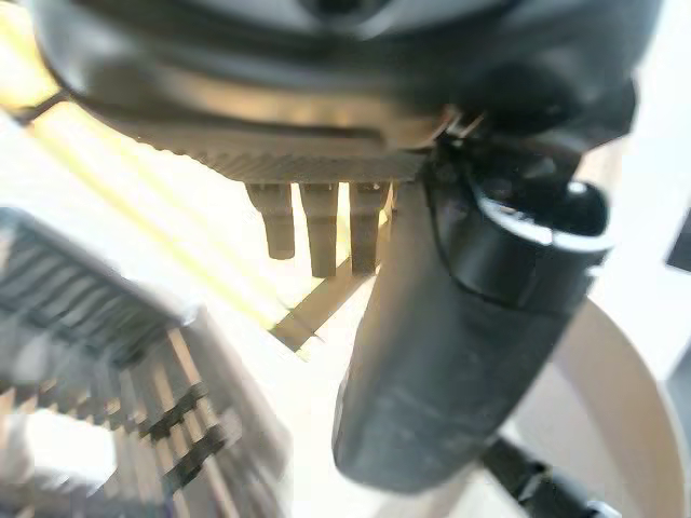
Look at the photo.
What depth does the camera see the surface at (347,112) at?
5.2 centimeters.

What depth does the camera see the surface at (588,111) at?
5.2 centimeters.

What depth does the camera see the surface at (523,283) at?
4.9 centimeters.

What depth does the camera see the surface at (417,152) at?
6.2 centimeters.

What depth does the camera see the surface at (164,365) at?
38.5 centimeters.

